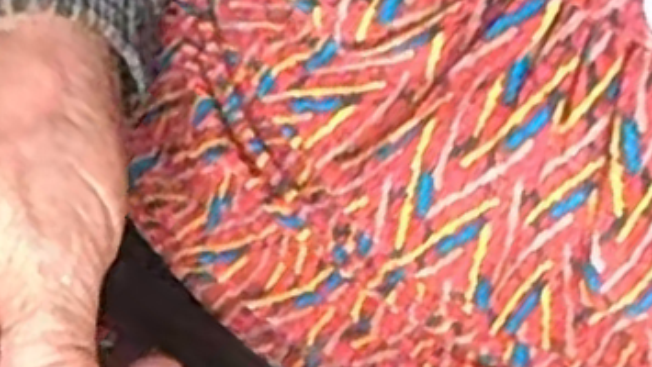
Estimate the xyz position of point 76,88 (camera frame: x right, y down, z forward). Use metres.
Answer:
(-0.059, -0.022, 0.260)

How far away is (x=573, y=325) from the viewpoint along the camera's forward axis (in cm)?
26.2

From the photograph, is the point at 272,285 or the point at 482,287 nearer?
the point at 482,287

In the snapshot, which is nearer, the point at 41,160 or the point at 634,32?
the point at 634,32

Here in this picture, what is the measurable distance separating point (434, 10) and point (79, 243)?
92 millimetres

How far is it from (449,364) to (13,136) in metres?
0.119

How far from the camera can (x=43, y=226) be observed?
0.238m

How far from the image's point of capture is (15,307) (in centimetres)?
23.5

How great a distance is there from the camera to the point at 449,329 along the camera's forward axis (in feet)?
0.888

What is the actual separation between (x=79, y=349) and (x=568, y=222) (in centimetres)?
10.9

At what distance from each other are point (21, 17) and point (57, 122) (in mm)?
31

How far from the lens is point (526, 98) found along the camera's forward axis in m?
0.215

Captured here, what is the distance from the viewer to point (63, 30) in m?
0.266

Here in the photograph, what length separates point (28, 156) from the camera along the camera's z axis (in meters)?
0.243

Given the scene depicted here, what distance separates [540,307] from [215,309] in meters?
0.117

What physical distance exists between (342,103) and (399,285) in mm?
50

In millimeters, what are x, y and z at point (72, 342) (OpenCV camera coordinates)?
(-55, 34, 234)

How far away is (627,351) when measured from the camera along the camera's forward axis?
0.259 meters

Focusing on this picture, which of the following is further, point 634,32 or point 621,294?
point 621,294

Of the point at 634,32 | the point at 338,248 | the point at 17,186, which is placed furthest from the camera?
the point at 338,248

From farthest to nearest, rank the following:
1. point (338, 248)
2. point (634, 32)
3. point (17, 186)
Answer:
point (338, 248)
point (17, 186)
point (634, 32)

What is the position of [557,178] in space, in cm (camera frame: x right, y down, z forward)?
(4.8, -0.1, 23.0)

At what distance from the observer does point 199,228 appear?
0.321m
